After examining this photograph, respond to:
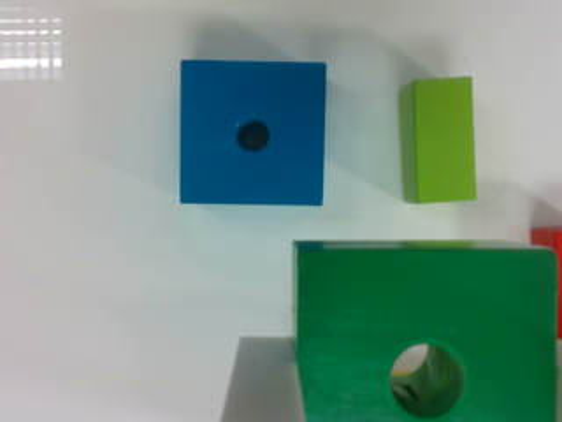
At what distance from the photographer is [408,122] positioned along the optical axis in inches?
10.70

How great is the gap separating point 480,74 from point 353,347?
0.713 feet

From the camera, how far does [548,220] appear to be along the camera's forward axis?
0.292 meters

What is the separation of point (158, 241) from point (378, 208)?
0.120 metres

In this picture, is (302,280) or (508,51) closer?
(302,280)

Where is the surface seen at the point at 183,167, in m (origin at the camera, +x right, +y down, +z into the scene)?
(-0.048, -0.020, 0.261)

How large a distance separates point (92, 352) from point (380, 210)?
0.571 ft

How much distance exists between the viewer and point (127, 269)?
292 mm

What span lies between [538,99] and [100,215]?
0.241 m

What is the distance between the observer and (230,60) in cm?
28.6

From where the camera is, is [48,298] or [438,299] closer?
[438,299]

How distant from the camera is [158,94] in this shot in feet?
0.943

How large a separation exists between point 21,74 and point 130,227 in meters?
0.098

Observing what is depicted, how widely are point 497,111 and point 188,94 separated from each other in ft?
0.532

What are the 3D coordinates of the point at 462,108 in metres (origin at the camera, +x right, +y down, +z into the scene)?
(0.087, -0.049, 0.261)

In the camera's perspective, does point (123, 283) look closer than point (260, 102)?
No

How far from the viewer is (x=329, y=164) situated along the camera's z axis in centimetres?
29.0

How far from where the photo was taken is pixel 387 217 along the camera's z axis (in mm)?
291

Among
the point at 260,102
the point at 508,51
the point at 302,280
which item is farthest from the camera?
the point at 508,51

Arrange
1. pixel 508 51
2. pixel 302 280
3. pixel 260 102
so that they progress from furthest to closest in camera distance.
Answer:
1. pixel 508 51
2. pixel 260 102
3. pixel 302 280

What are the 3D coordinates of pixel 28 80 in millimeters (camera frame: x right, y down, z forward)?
(-134, -69, 287)

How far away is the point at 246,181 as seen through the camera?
261 millimetres

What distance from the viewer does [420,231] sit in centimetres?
29.2
